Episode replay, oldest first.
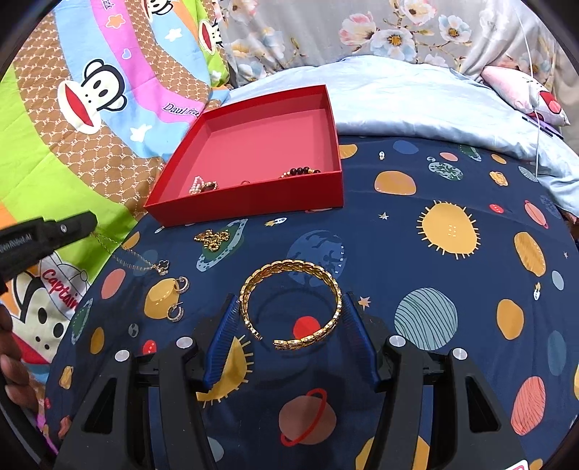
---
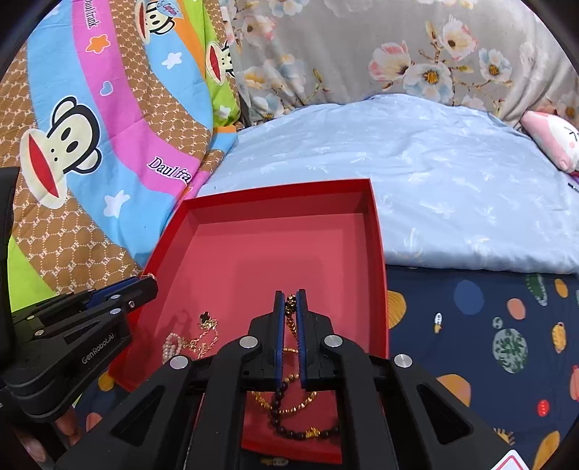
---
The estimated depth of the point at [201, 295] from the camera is 9.1 inches.
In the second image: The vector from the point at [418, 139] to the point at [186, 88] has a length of 24.5 inches.
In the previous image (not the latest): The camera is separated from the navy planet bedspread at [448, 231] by 6.8 inches.
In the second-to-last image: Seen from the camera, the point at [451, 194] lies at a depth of 7.9 inches.
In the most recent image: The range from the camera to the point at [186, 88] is 18.1 inches.
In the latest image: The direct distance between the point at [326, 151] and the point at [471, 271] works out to 14.1 inches.
